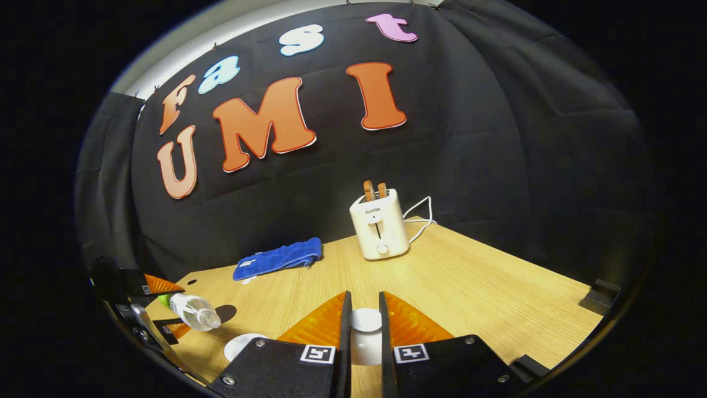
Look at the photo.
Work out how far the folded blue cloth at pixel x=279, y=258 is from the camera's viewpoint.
About 571 millimeters.

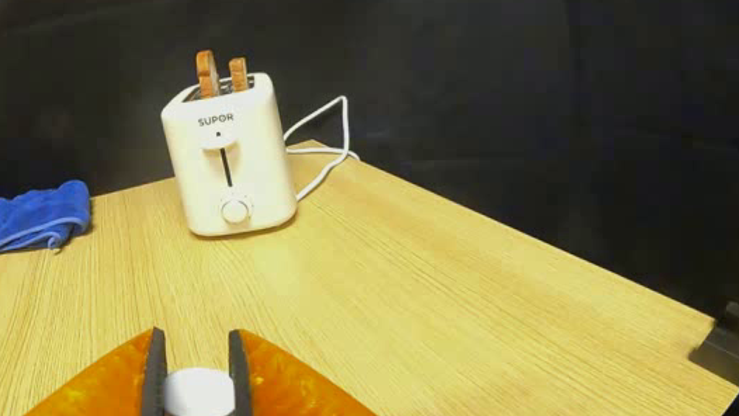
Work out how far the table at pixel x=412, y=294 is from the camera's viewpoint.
About 323 millimeters.

